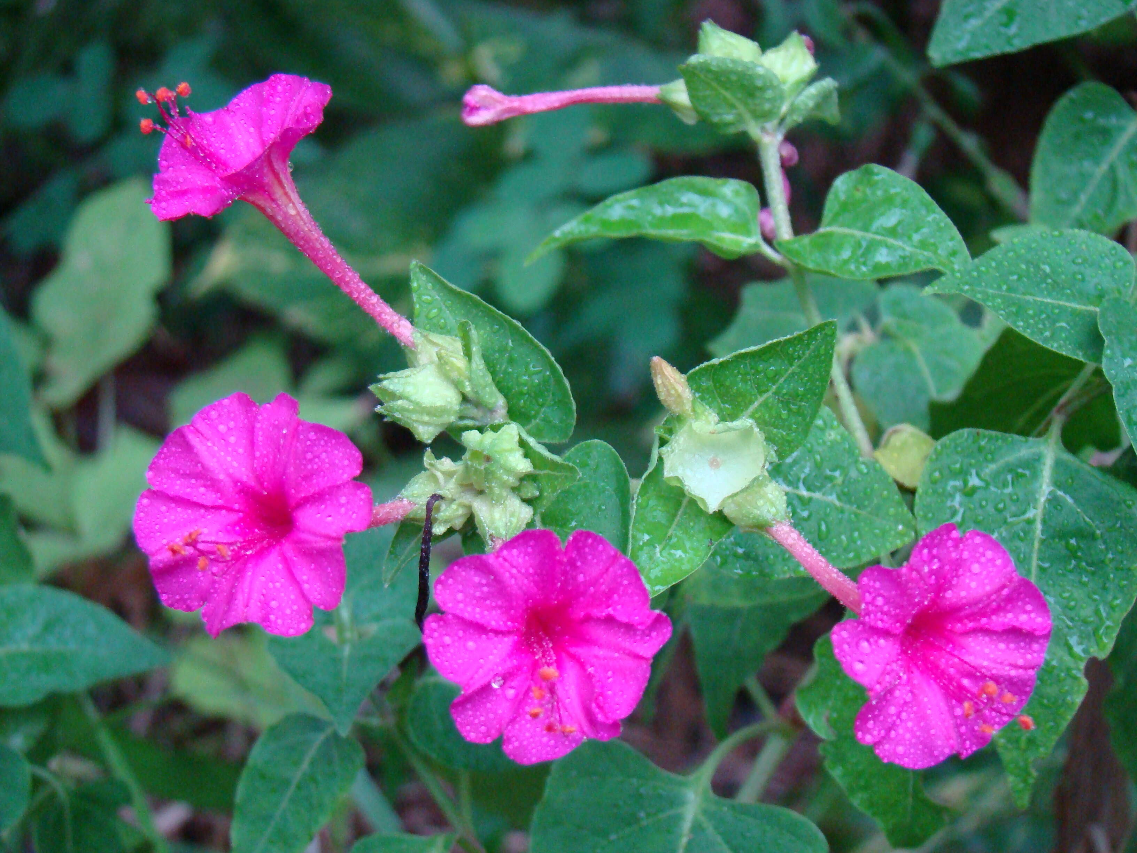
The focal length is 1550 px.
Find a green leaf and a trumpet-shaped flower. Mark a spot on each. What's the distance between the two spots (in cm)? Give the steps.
Green leaf: at (673, 216), depth: about 17.7 cm
Trumpet-shaped flower: at (944, 647), depth: about 15.8 cm
Offset in the image plane: about 5.3 cm
Depth offset = 17.7 - 15.8 = 1.9 cm
Total distance = sqrt(offset in the image plane^2 + depth offset^2) = sqrt(5.3^2 + 1.9^2) = 5.6 cm
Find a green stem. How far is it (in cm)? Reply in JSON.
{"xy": [803, 284], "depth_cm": 18.5}
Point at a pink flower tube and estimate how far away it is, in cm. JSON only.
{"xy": [254, 172], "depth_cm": 17.3}
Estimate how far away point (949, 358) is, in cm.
21.1
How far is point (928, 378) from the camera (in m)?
0.208
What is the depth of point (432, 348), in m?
0.166
